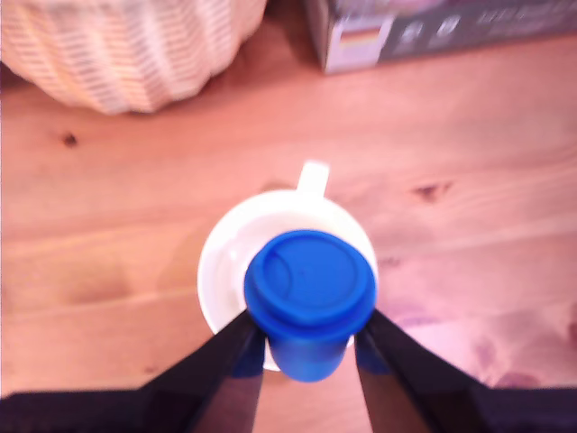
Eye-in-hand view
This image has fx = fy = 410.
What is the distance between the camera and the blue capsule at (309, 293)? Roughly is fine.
95 millimeters.
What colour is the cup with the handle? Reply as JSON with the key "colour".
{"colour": "white"}
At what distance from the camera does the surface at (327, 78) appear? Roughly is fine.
307 millimeters.
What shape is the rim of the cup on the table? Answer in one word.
Round
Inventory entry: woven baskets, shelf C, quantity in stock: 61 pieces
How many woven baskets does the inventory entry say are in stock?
The entry lists 61 pieces in stock.
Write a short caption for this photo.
Gripper holding an object above a cup
